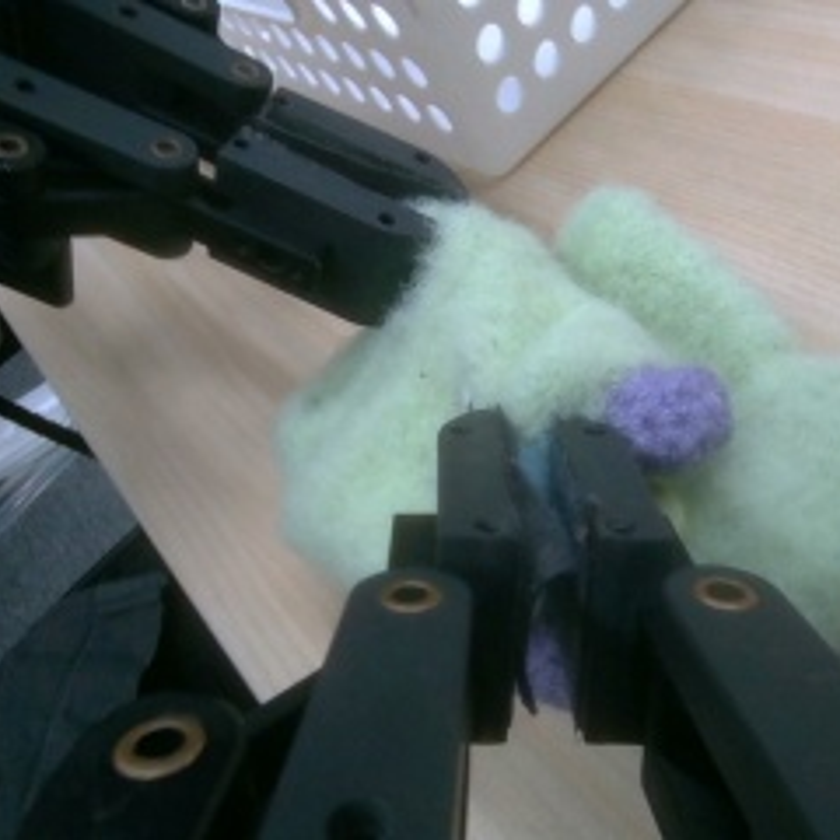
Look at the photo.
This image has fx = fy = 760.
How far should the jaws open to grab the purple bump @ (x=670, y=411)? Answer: I'd say 16 mm.
